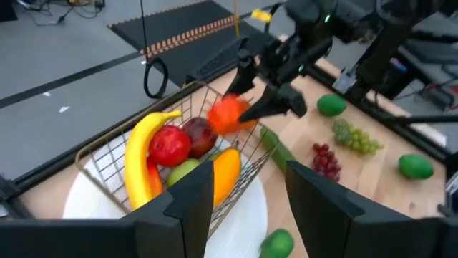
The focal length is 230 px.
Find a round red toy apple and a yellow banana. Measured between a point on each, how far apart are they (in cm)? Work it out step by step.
Round red toy apple: pixel (170, 142), depth ≈ 40.5 cm
Yellow banana: pixel (153, 121), depth ≈ 38.8 cm
Difference across the image ≈ 4.3 cm
Depth difference = 40.5 - 38.8 = 1.7 cm
Total distance = √(difference across the image² + depth difference²) = √(4.3² + 1.7²) = 4.6 cm
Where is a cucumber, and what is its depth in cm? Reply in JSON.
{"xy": [282, 155], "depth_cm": 55.0}
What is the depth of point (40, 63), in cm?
165.8
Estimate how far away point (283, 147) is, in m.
0.564
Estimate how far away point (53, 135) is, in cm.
135.3
